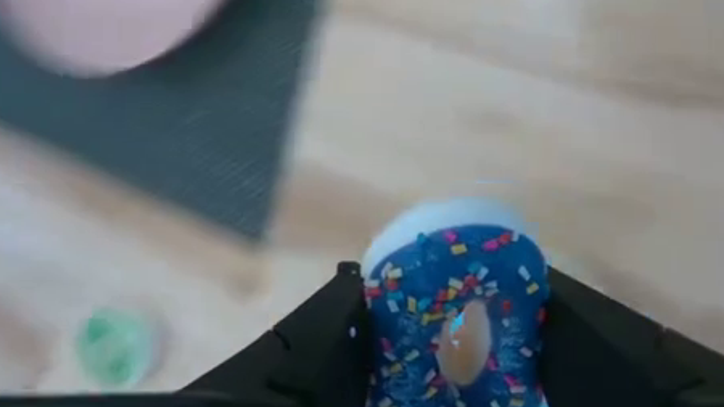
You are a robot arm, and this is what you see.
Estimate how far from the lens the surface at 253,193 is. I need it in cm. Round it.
28 cm
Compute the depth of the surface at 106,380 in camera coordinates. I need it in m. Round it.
0.35 m
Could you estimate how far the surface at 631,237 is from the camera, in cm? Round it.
20 cm
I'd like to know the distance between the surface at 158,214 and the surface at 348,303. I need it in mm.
258 mm
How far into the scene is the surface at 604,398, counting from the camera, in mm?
71 mm
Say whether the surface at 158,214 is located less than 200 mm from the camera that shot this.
No
